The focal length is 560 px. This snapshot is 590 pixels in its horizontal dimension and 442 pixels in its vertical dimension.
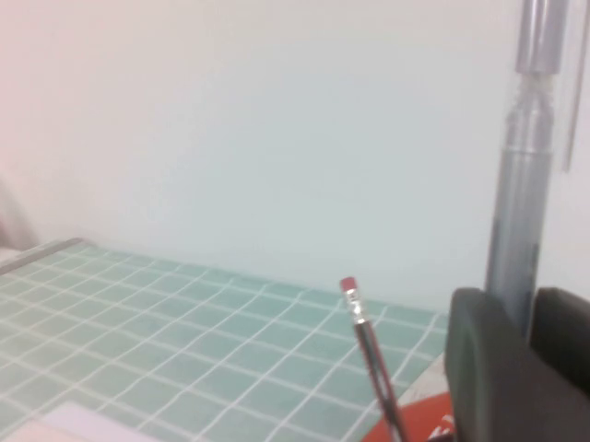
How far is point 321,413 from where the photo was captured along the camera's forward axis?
443 millimetres

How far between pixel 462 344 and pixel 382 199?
19.20 inches

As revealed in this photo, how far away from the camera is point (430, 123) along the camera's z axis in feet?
1.72

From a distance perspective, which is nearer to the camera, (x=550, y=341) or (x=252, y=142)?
(x=550, y=341)

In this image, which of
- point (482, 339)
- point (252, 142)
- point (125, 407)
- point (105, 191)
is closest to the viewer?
point (482, 339)

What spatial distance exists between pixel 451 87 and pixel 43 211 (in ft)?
2.31

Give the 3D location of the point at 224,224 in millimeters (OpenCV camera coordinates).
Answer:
(-82, -4, 720)

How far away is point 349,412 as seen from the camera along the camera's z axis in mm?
439

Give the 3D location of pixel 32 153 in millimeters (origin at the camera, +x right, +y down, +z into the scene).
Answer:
(-402, -117, 887)

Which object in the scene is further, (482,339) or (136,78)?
(136,78)

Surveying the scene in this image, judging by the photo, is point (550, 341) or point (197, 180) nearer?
point (550, 341)

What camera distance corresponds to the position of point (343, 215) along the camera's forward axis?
617 mm

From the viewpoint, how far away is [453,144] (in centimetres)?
52.0

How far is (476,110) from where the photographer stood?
49.8 cm

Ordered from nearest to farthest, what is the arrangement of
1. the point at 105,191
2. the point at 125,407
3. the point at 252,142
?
the point at 125,407 → the point at 252,142 → the point at 105,191

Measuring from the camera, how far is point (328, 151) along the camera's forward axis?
596 millimetres

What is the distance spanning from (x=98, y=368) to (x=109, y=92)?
0.38 metres

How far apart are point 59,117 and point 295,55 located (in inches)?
16.45

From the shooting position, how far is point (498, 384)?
0.08 metres

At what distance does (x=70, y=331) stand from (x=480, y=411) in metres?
0.64

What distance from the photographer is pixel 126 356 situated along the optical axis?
0.57 meters

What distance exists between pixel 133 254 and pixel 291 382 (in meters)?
0.46

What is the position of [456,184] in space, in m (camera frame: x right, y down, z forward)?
(0.161, -0.041, 0.533)
